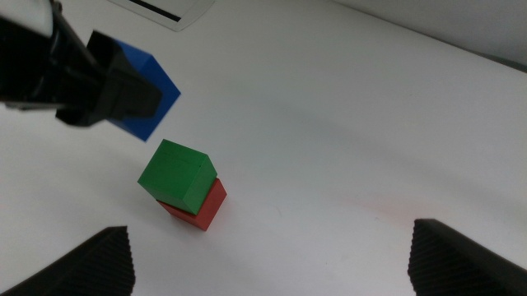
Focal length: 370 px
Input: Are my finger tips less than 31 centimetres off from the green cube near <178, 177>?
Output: yes
